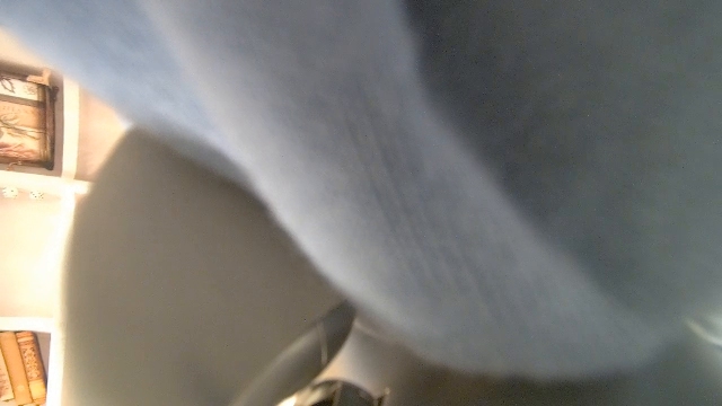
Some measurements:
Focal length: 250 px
How far is the spot at (98, 161) from me, looking through this camera, in centimetres? No need to be exact.
38 centimetres.

Tell me the distance between the camera and the spot at (67, 144). In centimetres, please. No need to be exact.
37 centimetres.

Is the spot at (89, 128) out past 70 centimetres from the camera? Yes or no?
No.

Estimate, in the real 3D scene, the distance from the spot at (67, 144) to the spot at (89, 128). In centimetres, please. No need to be exact.
4 centimetres.

